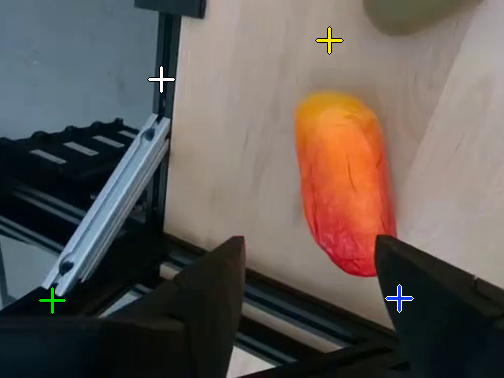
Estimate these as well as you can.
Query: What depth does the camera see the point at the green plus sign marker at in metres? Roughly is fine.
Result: approx. 0.24 metres
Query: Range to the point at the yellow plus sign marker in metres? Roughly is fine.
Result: approx. 0.21 metres
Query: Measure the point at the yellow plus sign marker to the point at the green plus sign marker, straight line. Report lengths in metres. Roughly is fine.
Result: approx. 0.25 metres
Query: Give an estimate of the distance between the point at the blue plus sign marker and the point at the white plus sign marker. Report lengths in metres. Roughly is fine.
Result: approx. 0.24 metres
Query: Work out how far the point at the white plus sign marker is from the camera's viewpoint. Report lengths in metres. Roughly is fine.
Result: approx. 0.27 metres
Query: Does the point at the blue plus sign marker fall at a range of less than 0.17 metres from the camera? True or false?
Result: true
